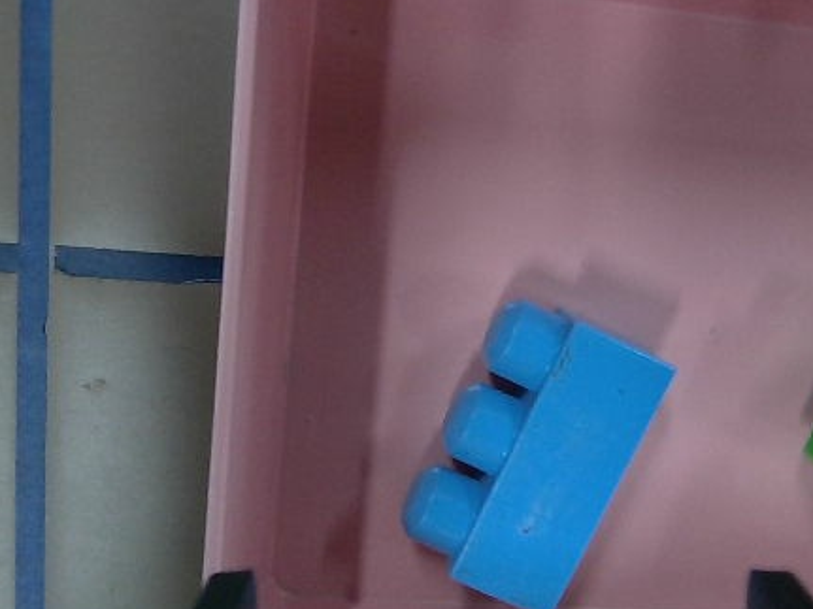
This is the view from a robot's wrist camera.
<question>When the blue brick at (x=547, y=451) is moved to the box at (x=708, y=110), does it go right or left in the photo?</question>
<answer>right</answer>
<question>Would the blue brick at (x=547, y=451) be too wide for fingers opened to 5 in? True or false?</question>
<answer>false</answer>
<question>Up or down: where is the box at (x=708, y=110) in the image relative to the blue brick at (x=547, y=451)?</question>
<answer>up</answer>
